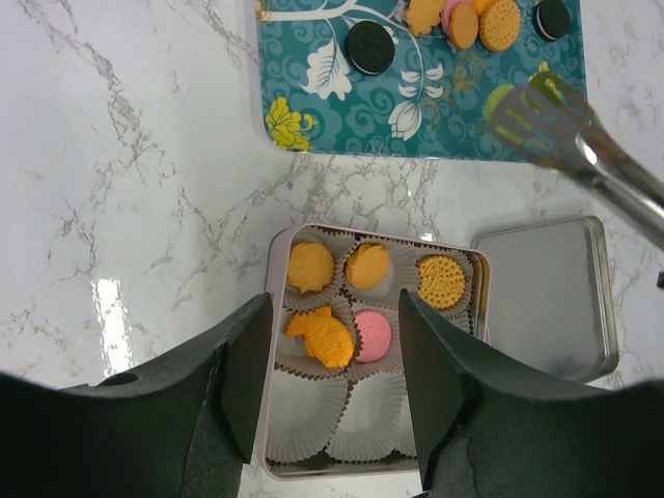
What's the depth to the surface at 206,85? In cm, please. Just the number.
32.3
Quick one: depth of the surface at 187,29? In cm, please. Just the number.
31.9
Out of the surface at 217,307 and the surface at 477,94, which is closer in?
surface at 217,307
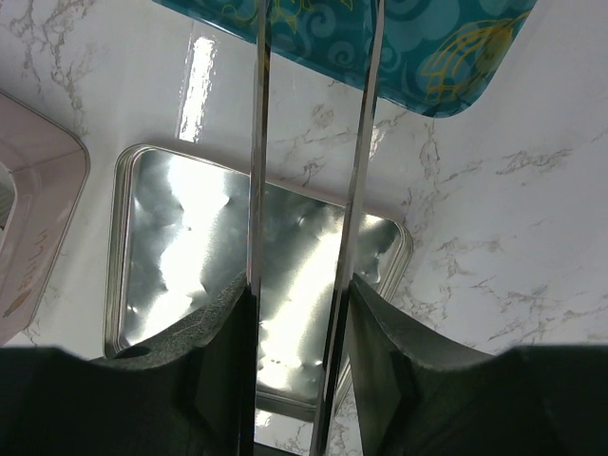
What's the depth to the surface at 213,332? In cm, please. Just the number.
8.7
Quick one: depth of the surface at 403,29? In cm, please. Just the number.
18.6
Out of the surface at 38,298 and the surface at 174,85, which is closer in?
surface at 174,85
